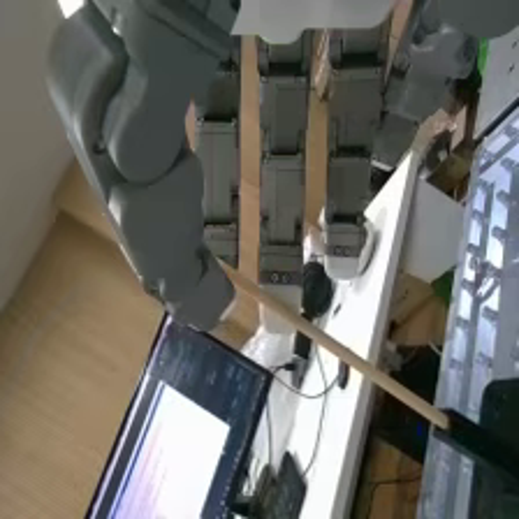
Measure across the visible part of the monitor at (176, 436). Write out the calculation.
Real size ≈ 32.2 cm
Opposite edges: (125, 416), (243, 463)
Apparent size = √((243 − 125)² + (463 − 416)²) = 127 px
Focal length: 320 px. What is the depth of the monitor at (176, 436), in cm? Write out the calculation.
Depth = focal length × real size ÷ apparent size = 320 × 32.2 ÷ 127 = 81.1 cm
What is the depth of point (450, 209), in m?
0.649
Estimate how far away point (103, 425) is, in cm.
224.6
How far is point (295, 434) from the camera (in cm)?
74.8
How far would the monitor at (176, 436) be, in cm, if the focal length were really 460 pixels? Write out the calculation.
Depth = focal length × real size ÷ apparent size = 460 × 32.2 ÷ 127 = 116.6 cm
